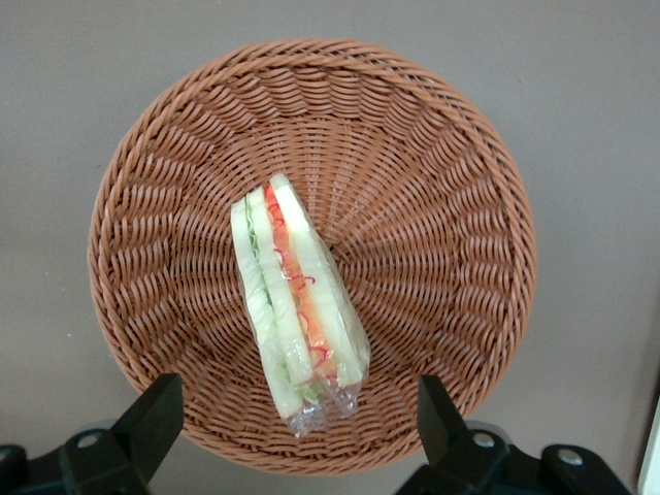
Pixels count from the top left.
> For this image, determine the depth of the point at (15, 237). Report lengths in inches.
12.1 in
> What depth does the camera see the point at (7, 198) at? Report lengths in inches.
11.9 in
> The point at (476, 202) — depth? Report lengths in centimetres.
27.0 cm
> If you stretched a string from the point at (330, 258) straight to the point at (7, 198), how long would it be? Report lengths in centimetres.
25.4 cm
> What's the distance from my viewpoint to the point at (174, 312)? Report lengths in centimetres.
30.6 cm
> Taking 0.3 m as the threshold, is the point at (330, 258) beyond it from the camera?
no
